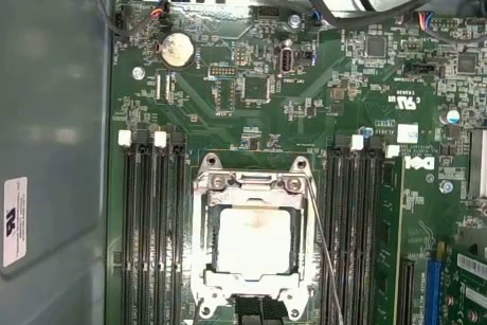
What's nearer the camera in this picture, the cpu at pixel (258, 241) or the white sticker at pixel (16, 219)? The white sticker
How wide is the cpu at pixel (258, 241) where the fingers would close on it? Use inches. 2in
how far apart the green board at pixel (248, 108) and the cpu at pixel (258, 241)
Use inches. 3in
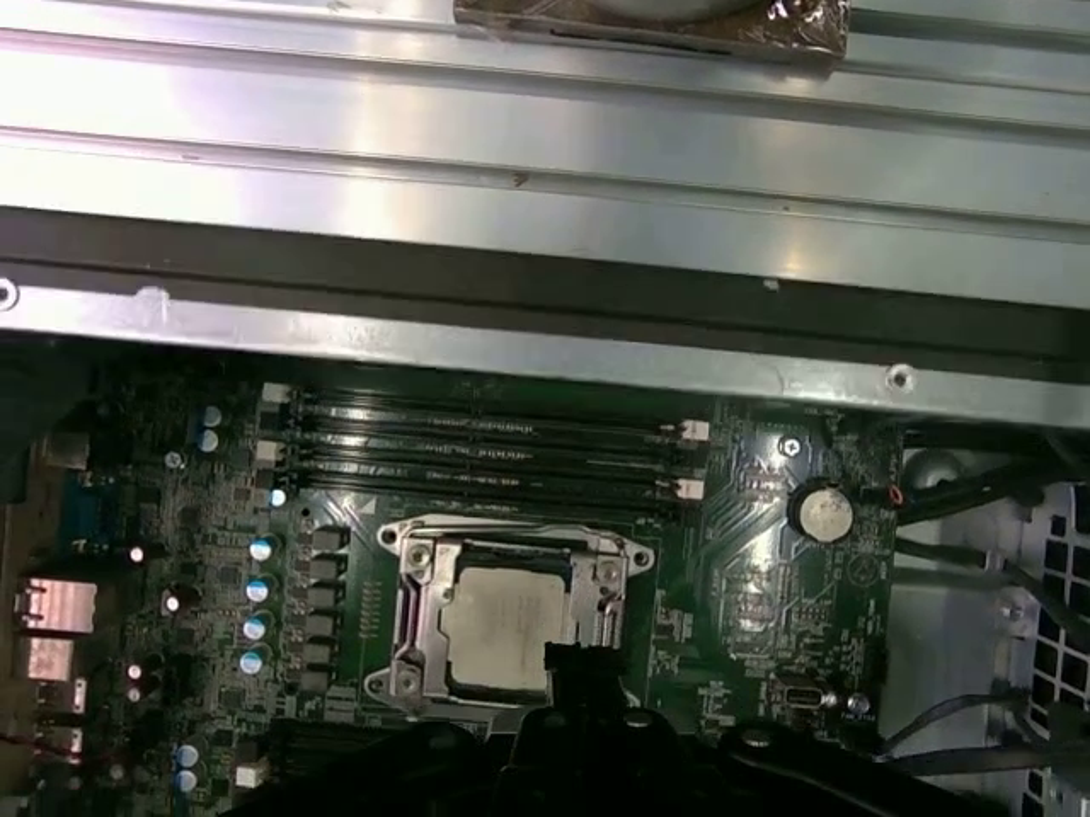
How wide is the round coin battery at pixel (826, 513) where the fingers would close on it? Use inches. 1in
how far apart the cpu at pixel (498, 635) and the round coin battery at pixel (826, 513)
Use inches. 5in
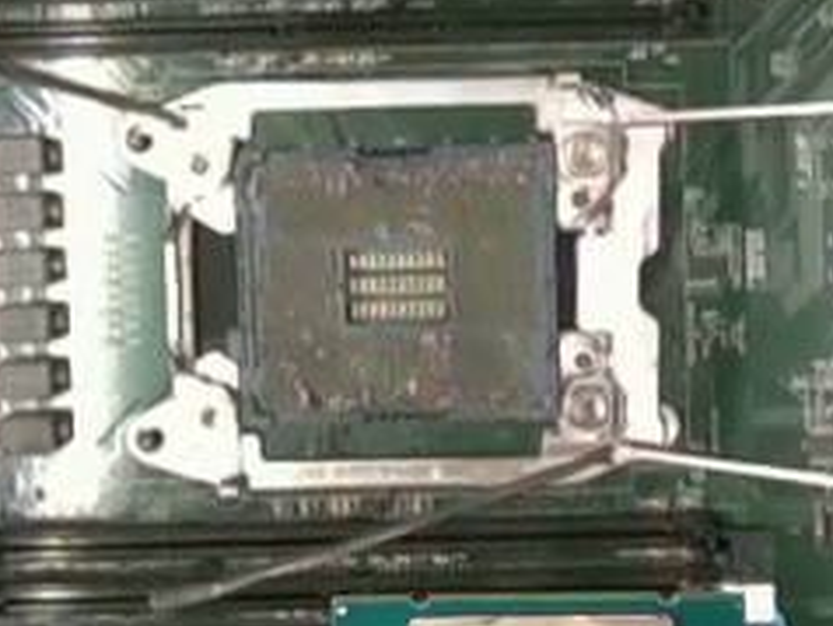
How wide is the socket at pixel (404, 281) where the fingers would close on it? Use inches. 3in
